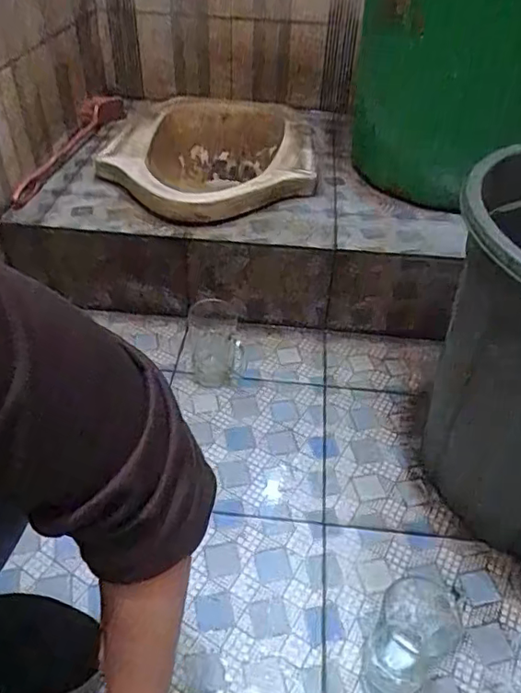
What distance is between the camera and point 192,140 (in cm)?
125.1

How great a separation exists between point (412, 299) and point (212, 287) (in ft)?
1.112

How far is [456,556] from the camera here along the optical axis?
67.4cm

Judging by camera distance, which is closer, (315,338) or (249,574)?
(249,574)

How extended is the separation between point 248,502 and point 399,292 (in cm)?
42.9

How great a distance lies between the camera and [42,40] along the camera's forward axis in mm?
968

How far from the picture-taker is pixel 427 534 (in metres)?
0.695

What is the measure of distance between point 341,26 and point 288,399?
2.562ft

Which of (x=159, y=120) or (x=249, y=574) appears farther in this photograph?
(x=159, y=120)

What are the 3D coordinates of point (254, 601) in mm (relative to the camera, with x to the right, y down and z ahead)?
(-7, 295, 627)

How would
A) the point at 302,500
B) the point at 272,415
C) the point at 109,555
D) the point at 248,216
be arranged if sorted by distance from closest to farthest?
the point at 109,555 < the point at 302,500 < the point at 272,415 < the point at 248,216

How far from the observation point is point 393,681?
56.7 cm

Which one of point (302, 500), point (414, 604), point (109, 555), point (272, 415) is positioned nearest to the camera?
point (109, 555)

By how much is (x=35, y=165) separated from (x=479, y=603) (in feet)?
3.176

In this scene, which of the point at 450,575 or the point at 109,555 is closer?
the point at 109,555

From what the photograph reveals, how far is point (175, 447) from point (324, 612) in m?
0.396

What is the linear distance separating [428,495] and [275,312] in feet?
1.334

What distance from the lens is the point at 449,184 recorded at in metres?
0.947

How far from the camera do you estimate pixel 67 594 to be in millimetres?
627

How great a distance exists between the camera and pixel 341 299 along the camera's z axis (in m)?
0.938

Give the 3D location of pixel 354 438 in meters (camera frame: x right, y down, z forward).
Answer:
(0.140, 0.138, 0.807)

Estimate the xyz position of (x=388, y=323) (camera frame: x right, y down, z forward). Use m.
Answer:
(0.224, -0.039, 0.947)

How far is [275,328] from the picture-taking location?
0.979m
